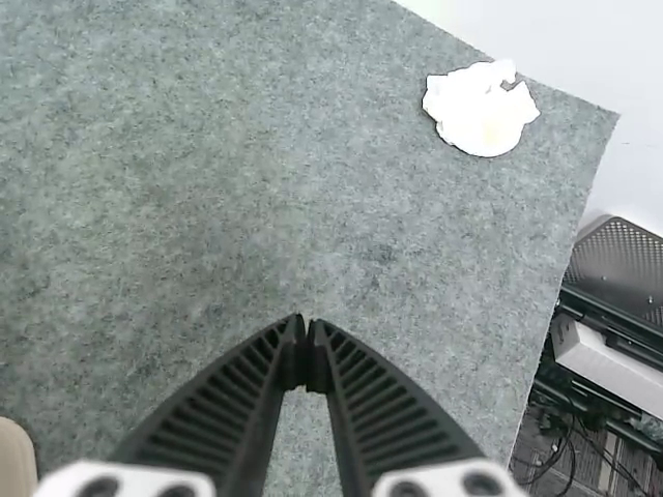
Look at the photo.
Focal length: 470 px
Is it more than 2000 mm from the camera to the point at 638,290? Yes or no?
no
Is it more than 130 mm from the camera to the point at 198,238? Yes or no?
yes
Is it more than 600 mm from the camera to the point at 514,85? Yes or no?
no
Is it more than 500 mm from the camera to the point at 36,106? Yes or no?
no
Is it more than 160 mm from the camera to the point at 45,101? Yes or no?
yes
Is it more than 300 mm from the camera to the point at 31,290? Yes or no?
no
Let me know the depth of the point at 501,144.
Its depth is about 303 mm.
